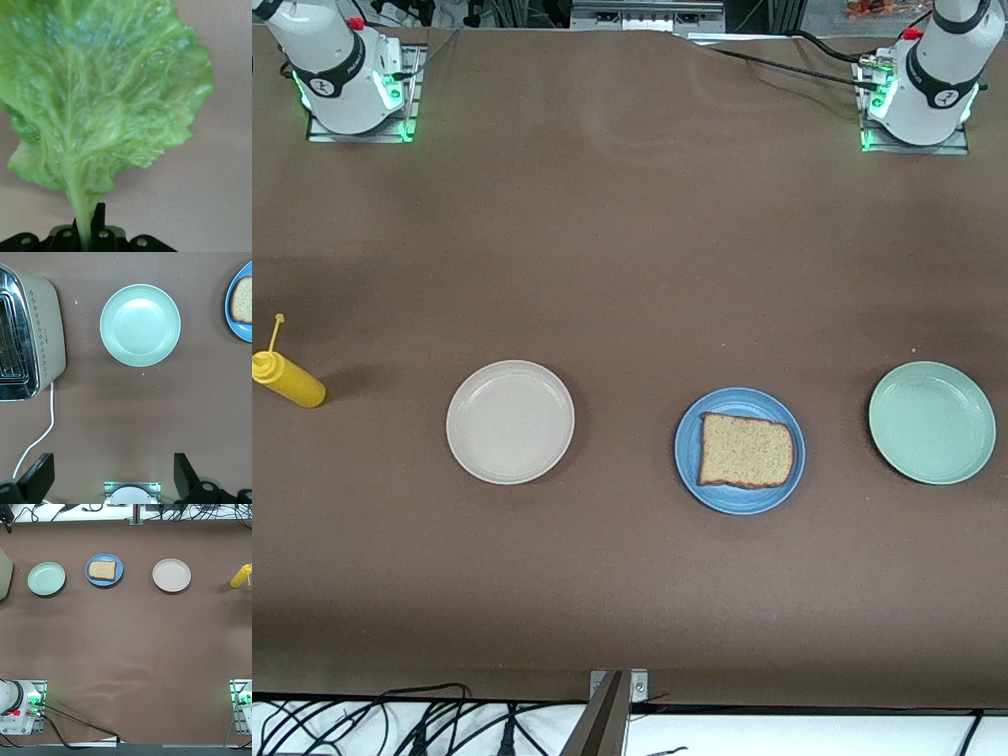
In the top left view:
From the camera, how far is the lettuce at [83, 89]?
10.2 cm
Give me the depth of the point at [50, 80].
9.9 cm
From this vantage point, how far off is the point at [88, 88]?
10.2 cm
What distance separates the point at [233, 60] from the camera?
11.1 cm
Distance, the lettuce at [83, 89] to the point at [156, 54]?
3.5 cm
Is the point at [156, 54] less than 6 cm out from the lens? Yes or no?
no
